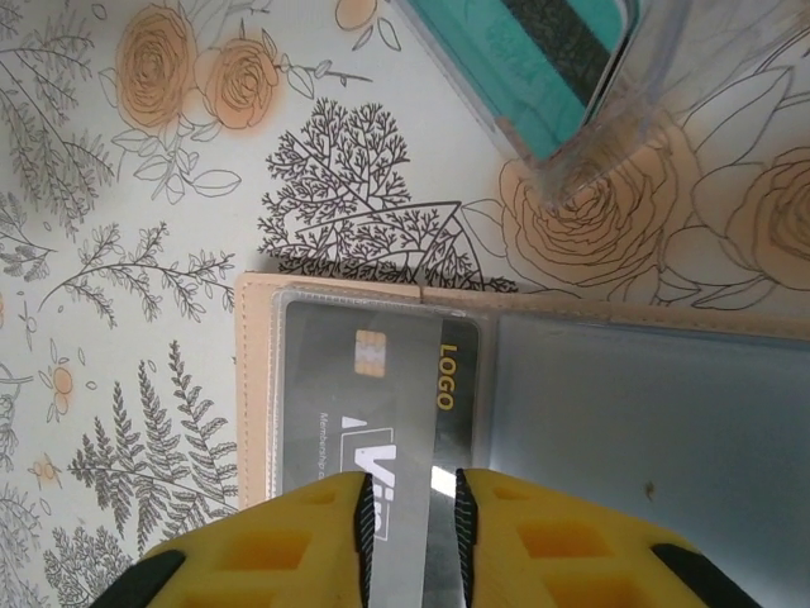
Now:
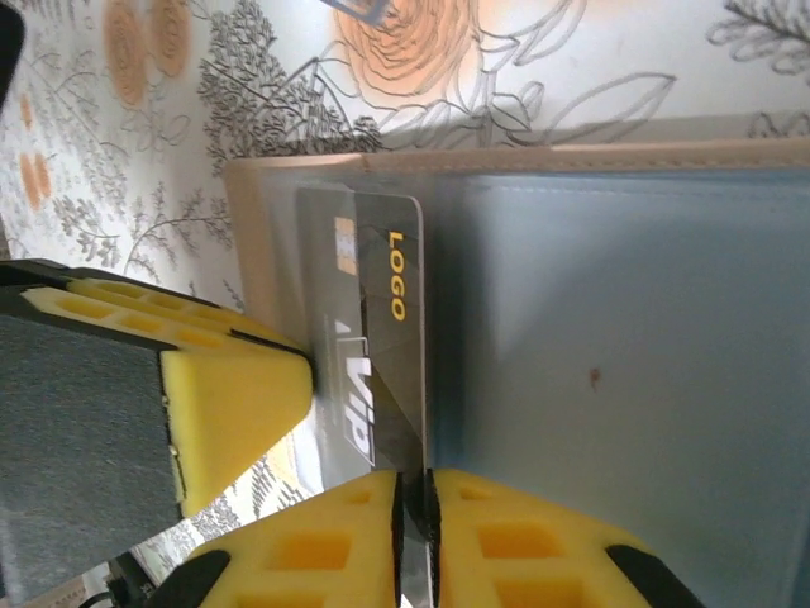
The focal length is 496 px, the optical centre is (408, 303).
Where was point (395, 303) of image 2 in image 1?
moved
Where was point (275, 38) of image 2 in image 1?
[406, 160]
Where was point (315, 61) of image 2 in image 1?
[457, 204]
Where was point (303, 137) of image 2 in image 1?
[414, 264]
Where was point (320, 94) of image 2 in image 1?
[453, 235]
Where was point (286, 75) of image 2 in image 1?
[411, 199]
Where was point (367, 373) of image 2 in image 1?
moved
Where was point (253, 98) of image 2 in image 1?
[353, 200]
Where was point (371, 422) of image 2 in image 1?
moved
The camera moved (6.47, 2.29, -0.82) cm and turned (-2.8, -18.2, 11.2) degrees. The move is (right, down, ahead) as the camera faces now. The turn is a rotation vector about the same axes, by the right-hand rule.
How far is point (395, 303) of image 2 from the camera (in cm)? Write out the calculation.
Same point in image 1: it moved, so can't triangulate
Depth ≈ 8.9 cm
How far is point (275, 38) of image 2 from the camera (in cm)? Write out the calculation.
Same point in image 1: (406, 160)
Lens distortion: small
Without the rotation = (406, 160) rotated by (2.8, 18.2, -11.2) degrees = (536, 114)
Parallax in x = 536 − 275 = 261 px
Pixels from centre = 536 − 408 = 128 px
Depth = (focal length × move right − pixels from centre × move ahead) ÷ parallax = (496 × 6.47 − 128 × (-0.82)) ÷ 261 = (3209.12 − (-104.96)) ÷ 261 = 3314.08 ÷ 261 = 12.7 cm
